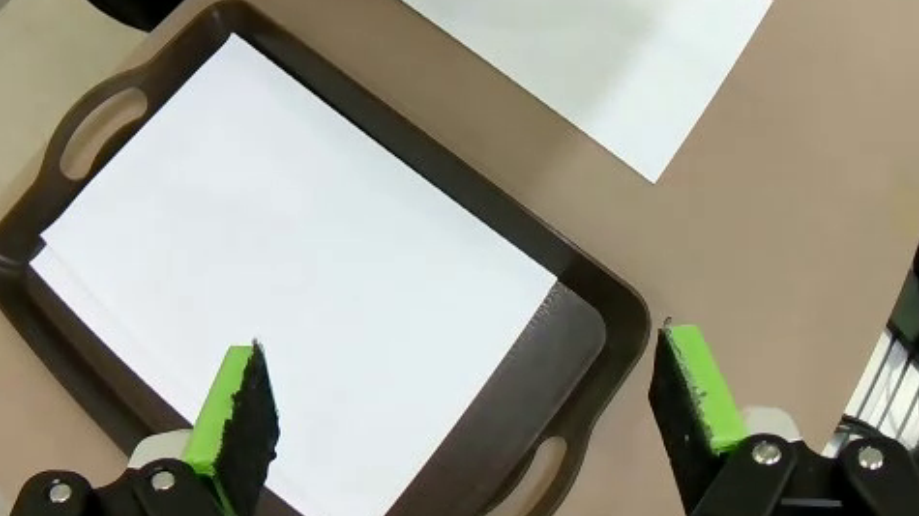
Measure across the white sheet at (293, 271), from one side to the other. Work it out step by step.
True size ≈ 22.6 cm
Opposite edges: (183, 414), (385, 153)
Size in pixels = √((385 − 183)² + (414 − 153)²) = 330 px
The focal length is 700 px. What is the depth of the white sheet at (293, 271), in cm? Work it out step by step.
Depth = focal length × true size / size in pixels = 700 × 22.6 / 330 = 47.9 cm
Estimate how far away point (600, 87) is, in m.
0.510
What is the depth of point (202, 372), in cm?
42.7
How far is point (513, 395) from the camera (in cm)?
42.9
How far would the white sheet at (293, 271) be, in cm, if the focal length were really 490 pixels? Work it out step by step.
Depth = focal length × true size / size in pixels = 490 × 22.6 / 330 = 33.6 cm
